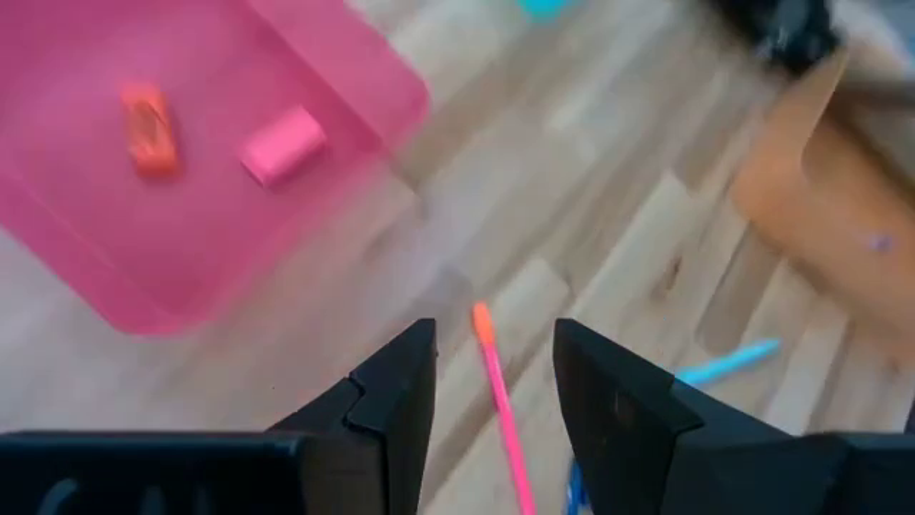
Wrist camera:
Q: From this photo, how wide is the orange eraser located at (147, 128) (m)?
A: 0.023
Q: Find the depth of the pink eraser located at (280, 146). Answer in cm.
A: 28.0
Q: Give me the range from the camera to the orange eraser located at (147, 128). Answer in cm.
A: 25.9
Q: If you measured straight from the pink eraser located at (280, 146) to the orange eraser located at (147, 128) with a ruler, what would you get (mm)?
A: 71
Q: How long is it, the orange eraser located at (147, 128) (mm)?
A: 54
